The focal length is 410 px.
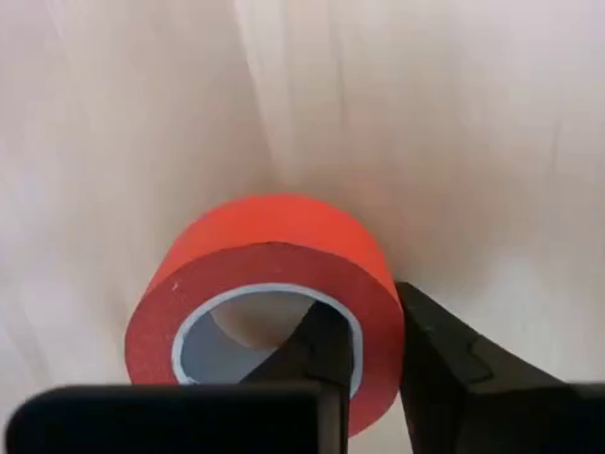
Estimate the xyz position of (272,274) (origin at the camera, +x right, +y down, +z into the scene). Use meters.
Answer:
(-0.006, 0.009, 0.080)

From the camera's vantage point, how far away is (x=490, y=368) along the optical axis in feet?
0.197

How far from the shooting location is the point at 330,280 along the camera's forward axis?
8.0cm

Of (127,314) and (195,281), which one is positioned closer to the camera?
(195,281)

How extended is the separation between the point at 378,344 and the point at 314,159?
45 millimetres

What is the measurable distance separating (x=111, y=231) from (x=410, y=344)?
86mm

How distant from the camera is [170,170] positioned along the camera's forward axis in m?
0.107

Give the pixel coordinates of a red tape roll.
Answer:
(271, 290)

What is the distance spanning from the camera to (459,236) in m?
0.098

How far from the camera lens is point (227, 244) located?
79 millimetres

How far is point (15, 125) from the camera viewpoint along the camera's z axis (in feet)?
0.367

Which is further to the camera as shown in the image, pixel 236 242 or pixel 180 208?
pixel 180 208

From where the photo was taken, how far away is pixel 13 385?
146 millimetres

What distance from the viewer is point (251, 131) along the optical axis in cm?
10.0

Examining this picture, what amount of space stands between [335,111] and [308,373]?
59 millimetres

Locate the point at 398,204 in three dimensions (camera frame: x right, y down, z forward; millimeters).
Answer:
(24, -5, 99)

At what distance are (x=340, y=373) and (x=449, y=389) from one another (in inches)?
0.67
